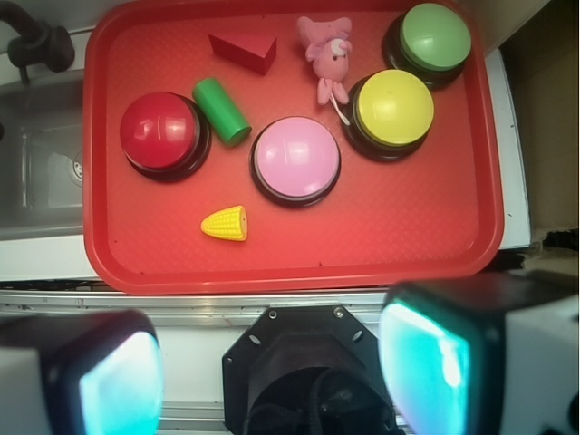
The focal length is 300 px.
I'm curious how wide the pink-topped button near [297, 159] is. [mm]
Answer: 83 mm
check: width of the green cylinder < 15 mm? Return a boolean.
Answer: False
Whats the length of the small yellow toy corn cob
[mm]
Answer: 44 mm
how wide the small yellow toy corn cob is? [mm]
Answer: 27 mm
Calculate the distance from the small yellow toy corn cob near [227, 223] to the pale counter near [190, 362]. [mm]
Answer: 144 mm
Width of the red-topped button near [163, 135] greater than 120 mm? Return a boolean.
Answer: False
